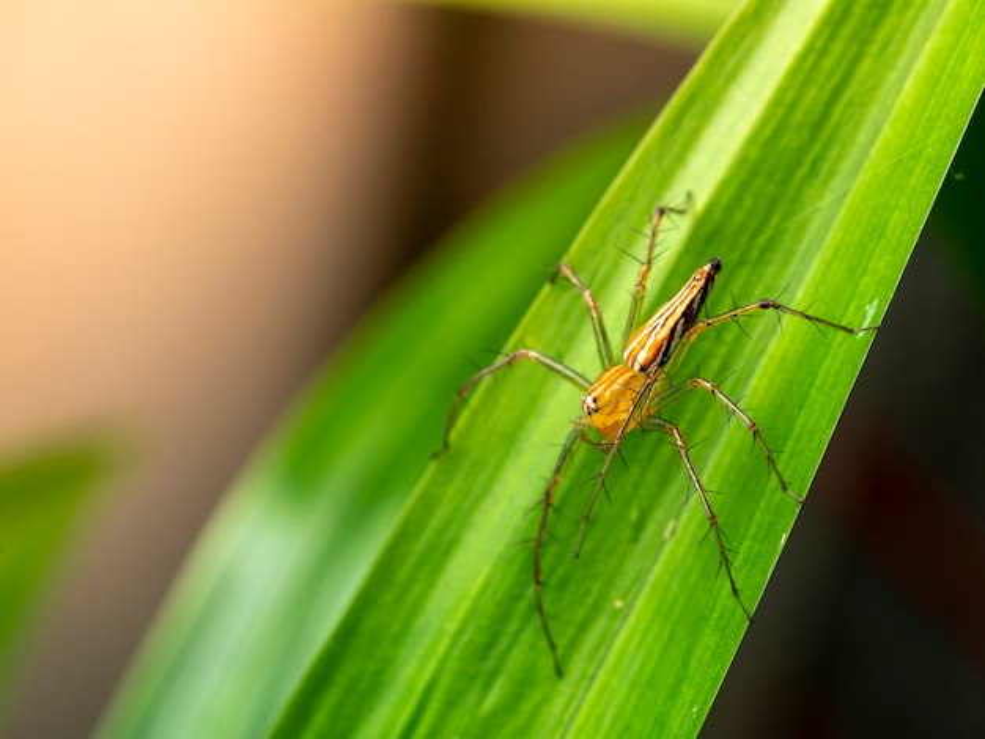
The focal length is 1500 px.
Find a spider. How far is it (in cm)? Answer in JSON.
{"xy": [639, 395], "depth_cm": 7.1}
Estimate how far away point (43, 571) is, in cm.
8.3
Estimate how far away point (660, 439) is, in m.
0.069
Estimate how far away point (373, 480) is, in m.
0.086
